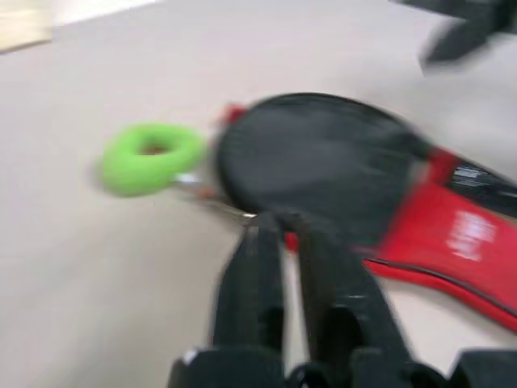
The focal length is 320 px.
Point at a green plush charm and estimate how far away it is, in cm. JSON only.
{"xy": [142, 161], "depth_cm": 23.8}
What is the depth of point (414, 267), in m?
0.19
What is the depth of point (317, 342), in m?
0.07
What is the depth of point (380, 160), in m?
0.25
